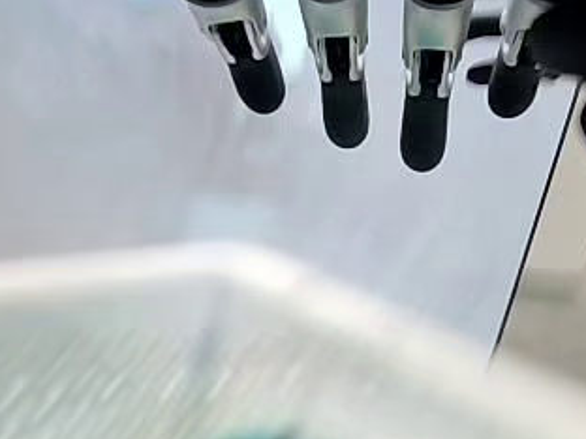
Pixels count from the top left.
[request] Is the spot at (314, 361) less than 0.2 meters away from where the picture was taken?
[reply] No.
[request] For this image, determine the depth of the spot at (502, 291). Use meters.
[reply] As far as I can tell, the spot at (502, 291) is 0.643 meters from the camera.
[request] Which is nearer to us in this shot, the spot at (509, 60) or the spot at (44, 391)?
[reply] In the comparison between the spot at (509, 60) and the spot at (44, 391), the closer to the camera is the spot at (509, 60).
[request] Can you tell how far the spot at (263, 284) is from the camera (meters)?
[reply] From where the picture was taken, the spot at (263, 284) is about 0.326 meters away.
